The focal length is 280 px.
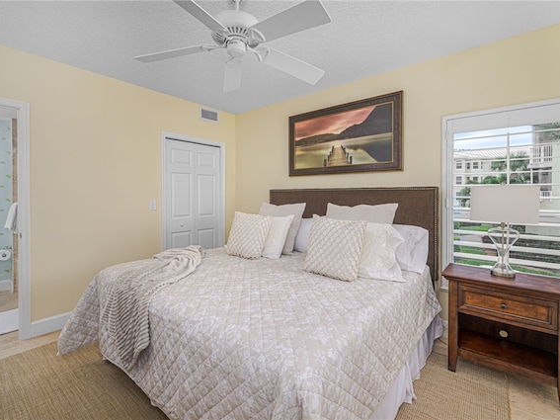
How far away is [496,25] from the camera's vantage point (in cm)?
211

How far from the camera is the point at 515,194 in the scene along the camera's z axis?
6.17 ft

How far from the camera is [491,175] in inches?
92.8

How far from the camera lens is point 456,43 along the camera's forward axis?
2361mm

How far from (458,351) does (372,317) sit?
1135mm

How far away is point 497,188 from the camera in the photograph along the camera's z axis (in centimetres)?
194

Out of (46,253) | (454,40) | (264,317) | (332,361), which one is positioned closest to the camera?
(332,361)

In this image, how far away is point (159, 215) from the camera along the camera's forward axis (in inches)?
141

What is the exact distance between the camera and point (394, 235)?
2206 millimetres

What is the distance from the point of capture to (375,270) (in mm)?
2048

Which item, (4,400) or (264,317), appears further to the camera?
(4,400)

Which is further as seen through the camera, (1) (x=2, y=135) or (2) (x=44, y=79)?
(1) (x=2, y=135)

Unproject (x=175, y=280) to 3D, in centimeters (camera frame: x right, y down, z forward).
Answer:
(-70, 47, 190)

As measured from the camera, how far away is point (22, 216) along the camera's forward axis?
2.60m

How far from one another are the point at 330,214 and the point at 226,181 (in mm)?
2119

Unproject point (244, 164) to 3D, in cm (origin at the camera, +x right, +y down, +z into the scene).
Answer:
(-54, -70, 437)

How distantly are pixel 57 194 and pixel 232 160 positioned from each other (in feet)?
7.50

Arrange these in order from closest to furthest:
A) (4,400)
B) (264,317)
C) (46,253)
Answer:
(264,317)
(4,400)
(46,253)

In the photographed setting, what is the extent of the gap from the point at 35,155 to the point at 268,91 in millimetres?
2450

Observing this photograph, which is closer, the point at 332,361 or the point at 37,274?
the point at 332,361

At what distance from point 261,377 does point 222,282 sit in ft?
3.00

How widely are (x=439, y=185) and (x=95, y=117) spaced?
11.5 feet

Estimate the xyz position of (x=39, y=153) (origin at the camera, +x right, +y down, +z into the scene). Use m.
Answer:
(-2.24, -0.52, 2.66)
